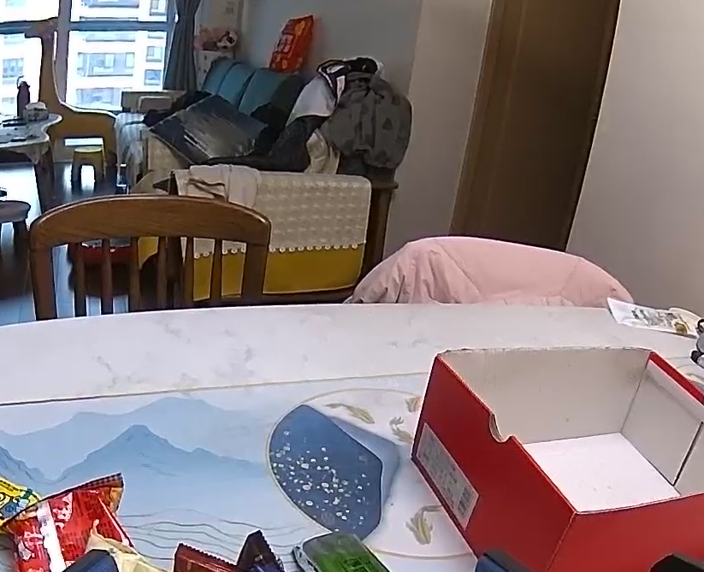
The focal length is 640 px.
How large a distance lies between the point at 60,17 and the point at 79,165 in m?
1.248

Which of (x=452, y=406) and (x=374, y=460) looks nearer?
(x=452, y=406)

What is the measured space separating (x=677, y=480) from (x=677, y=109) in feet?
3.224

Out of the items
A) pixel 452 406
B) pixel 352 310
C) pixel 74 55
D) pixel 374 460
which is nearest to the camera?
pixel 452 406

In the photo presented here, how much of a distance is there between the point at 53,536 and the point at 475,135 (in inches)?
95.40

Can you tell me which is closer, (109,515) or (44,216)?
(109,515)

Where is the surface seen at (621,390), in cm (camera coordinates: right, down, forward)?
(29.5, 10.3, 65.0)

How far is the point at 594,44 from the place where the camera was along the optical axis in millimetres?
2668

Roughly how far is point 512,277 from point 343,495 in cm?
71.2

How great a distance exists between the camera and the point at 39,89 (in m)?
4.221

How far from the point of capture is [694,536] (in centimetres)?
44.4

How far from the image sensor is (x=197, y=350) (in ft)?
2.297

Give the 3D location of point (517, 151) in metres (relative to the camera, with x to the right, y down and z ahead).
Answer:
(0.714, -0.595, 2.678)

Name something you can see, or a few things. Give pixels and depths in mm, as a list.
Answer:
- open red cardboard box (587,529): 376 mm
- marble-topped counter (218,348): 714 mm

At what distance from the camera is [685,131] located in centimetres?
124.6

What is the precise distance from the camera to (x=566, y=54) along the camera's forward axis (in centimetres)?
261.7

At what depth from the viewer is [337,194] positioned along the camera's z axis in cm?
228.5

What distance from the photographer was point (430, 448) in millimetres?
541
